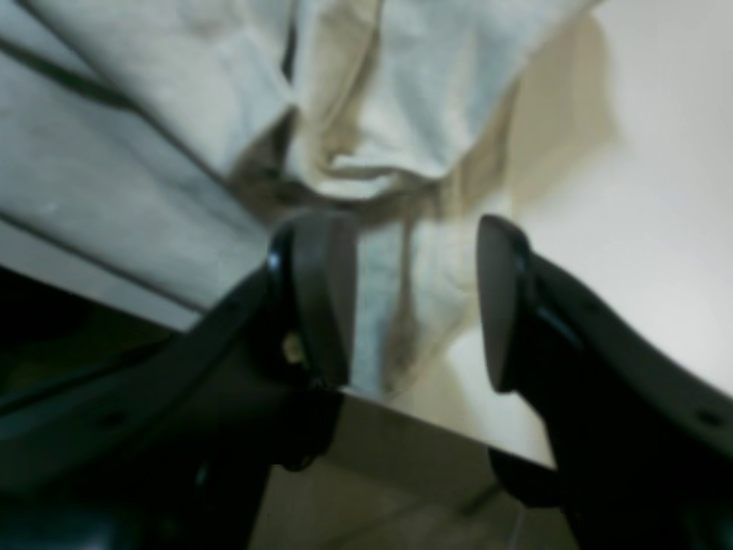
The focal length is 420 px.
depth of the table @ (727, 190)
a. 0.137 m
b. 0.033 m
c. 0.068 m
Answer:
a
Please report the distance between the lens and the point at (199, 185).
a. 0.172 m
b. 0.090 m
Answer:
a
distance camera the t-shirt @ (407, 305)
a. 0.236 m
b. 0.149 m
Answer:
b
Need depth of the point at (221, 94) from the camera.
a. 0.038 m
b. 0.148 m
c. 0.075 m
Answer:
b
